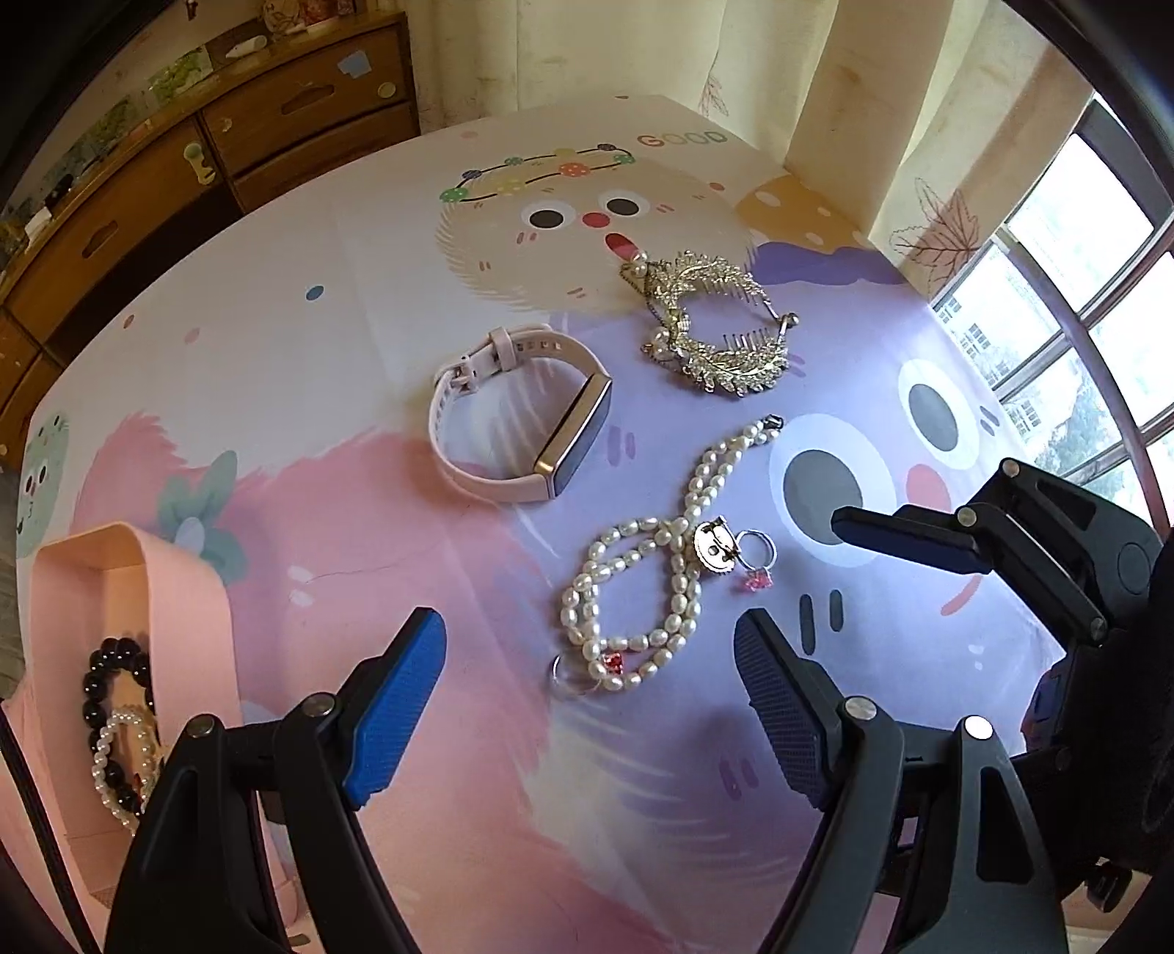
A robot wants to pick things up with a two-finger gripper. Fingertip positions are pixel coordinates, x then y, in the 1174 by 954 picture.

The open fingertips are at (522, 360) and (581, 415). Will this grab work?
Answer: No

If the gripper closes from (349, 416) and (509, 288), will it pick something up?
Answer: No

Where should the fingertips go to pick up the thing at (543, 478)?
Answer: [[406, 436], [634, 401]]

